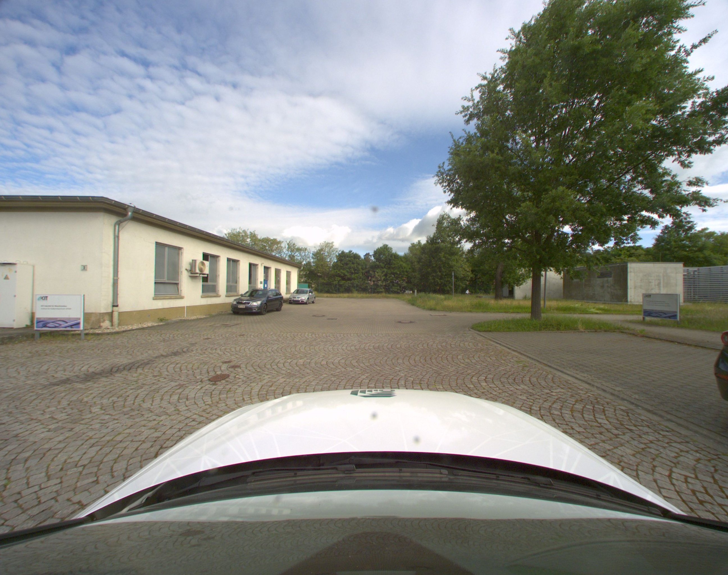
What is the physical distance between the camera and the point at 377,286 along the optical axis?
59.9 metres

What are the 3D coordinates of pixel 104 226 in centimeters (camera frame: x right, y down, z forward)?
(-884, -195, 908)

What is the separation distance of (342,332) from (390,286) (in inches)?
1938

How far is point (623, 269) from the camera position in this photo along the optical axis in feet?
84.4

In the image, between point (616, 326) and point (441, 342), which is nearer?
point (441, 342)

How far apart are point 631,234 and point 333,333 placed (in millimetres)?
12670

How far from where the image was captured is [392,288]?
57930mm

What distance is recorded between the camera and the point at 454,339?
8001mm

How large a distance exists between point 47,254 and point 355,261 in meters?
51.3

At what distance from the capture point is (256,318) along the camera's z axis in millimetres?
13808

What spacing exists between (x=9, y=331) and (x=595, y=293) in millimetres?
40505

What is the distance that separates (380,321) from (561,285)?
33.1 meters

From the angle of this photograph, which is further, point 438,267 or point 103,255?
point 438,267

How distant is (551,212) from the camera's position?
307 inches

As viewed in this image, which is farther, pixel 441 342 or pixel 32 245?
pixel 32 245

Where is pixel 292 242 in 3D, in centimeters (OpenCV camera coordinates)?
(-1691, -947, 6021)

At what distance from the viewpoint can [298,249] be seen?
5862 cm

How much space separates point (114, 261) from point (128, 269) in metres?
0.57

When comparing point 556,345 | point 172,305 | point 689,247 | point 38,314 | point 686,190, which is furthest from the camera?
point 689,247

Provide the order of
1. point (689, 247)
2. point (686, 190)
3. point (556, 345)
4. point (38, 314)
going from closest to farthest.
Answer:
point (556, 345) → point (686, 190) → point (38, 314) → point (689, 247)

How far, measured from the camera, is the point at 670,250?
42.0m

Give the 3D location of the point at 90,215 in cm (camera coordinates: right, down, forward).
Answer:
(-924, -231, 904)

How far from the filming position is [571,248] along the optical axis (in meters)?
11.6
